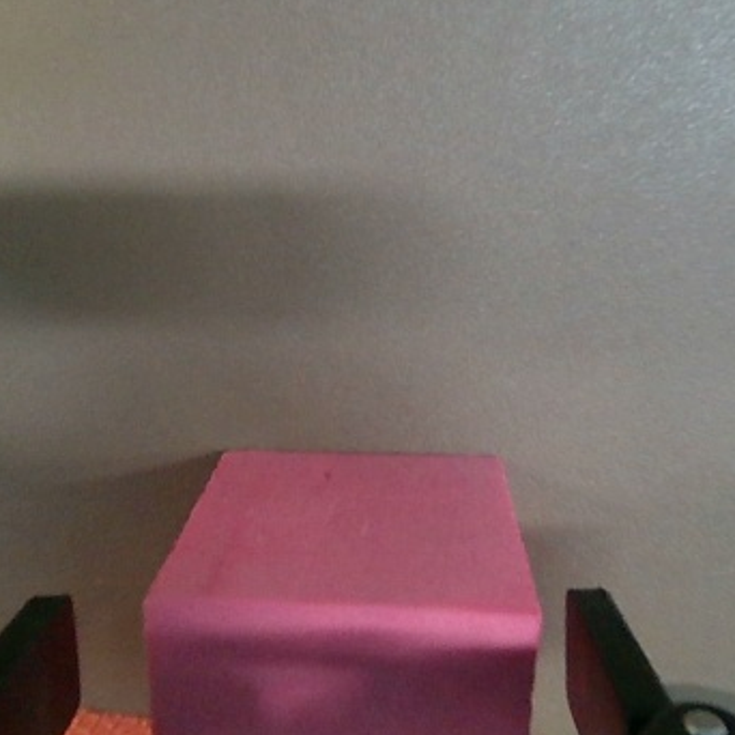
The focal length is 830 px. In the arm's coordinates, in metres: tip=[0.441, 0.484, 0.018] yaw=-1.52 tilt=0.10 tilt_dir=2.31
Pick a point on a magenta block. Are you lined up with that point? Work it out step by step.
Magenta block: pixel (336, 630)
Spot straight below the gripper: (324, 602)
Error right in the image ≈ 0.008 m
Error up in the image ≈ 0.018 m, after correcting for the viewing angle (in raw pixels, the point is below the landing spot)
Image right, in the arm's axes = (cos(yaw), sin(yaw)) = (cos(-1.52), sin(-1.52)) = (0.051, -0.999)
Image up, in the arm's axes = (-sin(yaw), cos(yaw)) = (0.999, 0.051)
Move = error right · image right + error up · image up = 0.008 · (0.051, -0.999) + 0.018 · (0.999, 0.051) = (0.018, -0.007) m
Target = tip + move = (0.441, 0.484) + (0.018, -0.007) = (0.459, 0.477) m
Distance to move = √(0.018² + (-0.007)²) = 0.019 m
Lined up (within 0.02 m)? 0.019 < 0.02, so yes
